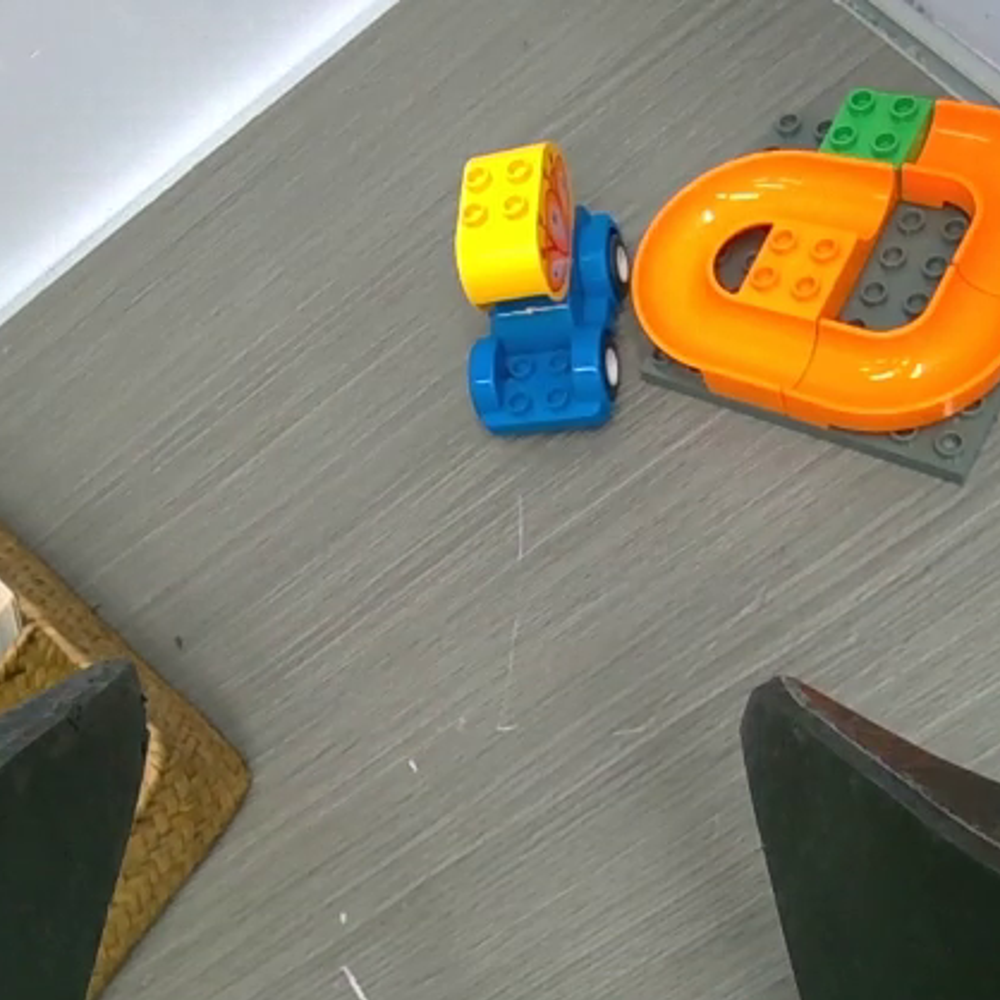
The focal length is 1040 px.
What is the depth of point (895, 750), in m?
0.111
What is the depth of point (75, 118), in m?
0.560
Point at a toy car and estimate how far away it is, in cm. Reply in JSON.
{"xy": [544, 264], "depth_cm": 37.7}
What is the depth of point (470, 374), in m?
0.457
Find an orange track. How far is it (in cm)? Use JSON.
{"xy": [840, 376], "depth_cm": 35.6}
